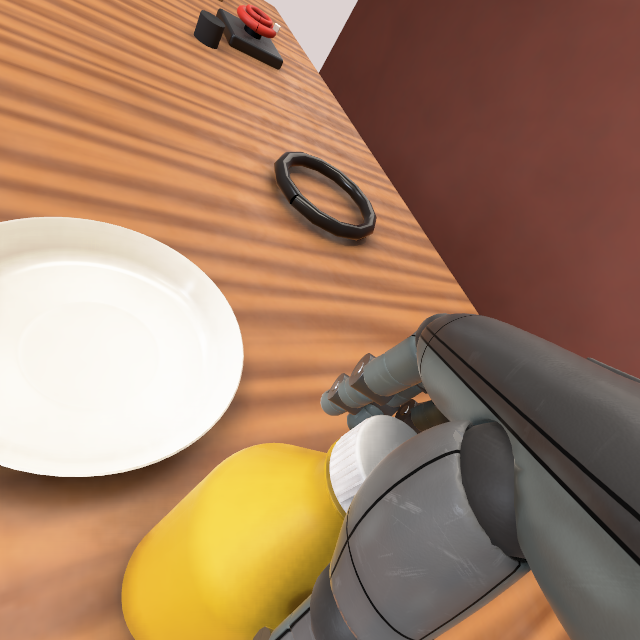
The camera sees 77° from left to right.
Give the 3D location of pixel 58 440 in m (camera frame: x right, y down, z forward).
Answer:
(-0.172, 0.079, 0.262)

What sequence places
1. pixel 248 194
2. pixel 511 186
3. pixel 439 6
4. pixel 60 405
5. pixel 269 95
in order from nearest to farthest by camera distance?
pixel 60 405, pixel 248 194, pixel 269 95, pixel 511 186, pixel 439 6

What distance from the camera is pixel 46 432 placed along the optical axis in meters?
0.262

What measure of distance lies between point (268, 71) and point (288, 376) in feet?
2.769

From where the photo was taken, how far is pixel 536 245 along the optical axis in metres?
2.352

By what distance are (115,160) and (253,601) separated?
491 millimetres

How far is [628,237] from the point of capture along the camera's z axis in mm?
2009

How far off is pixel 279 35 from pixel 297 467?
138.1 cm

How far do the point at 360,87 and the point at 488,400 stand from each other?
159.18 inches

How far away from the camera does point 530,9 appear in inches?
94.86

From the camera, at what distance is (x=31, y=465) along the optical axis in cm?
22.4

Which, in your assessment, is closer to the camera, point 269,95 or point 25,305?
point 25,305

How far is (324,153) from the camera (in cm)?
83.3

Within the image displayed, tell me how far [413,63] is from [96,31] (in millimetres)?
3091

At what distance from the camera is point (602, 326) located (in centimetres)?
208.7

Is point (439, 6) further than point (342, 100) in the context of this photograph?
No

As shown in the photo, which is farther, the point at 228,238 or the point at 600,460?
the point at 228,238

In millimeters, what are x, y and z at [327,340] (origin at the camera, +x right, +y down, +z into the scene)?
(9, 25, 486)

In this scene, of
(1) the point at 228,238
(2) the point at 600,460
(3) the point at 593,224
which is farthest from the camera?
(3) the point at 593,224

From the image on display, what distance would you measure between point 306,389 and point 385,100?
349.4 cm

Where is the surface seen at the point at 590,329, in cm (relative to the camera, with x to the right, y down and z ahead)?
(144.4, 5.1, 212.9)

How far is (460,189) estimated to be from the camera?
9.017 feet

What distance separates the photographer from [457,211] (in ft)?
9.063
